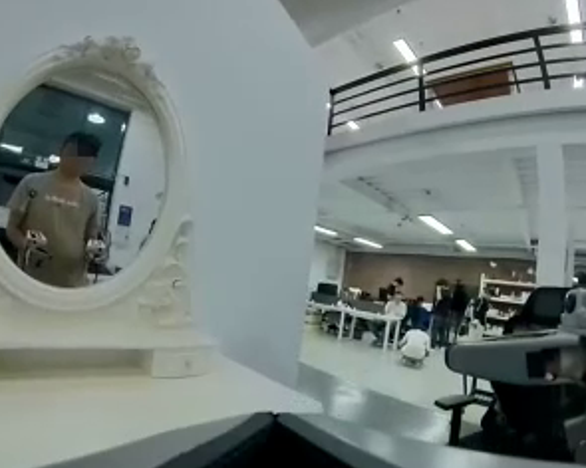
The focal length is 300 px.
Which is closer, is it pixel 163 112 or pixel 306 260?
pixel 163 112

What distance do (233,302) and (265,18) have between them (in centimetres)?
114.9

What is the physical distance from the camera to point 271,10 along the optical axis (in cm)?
115.2

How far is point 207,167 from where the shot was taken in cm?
92.8

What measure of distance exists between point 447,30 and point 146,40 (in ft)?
15.246

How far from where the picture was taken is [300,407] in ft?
2.085

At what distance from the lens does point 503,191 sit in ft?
12.905

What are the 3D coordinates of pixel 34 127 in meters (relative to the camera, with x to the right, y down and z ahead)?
(-0.625, -0.281, 0.582)

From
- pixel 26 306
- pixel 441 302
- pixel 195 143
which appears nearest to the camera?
pixel 26 306

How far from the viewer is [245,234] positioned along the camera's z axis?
3.432 ft

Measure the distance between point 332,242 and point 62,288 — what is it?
4.673 metres

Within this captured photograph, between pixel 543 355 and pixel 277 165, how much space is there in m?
1.089

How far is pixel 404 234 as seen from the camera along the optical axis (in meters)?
5.098

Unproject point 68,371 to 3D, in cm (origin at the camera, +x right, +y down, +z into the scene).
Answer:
(-52.5, 31.3, 54.8)

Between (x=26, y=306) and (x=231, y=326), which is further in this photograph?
(x=231, y=326)

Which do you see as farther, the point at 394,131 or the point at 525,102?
the point at 394,131

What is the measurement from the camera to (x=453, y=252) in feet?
18.073

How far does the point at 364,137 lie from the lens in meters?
3.681

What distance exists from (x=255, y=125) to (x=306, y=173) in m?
0.334

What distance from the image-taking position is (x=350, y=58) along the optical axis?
452.1 centimetres

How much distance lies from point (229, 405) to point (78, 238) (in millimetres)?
560

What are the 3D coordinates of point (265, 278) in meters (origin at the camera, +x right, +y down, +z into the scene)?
(-0.105, 0.169, 1.121)

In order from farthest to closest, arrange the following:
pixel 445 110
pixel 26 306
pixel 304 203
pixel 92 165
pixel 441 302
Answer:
pixel 441 302
pixel 445 110
pixel 304 203
pixel 92 165
pixel 26 306
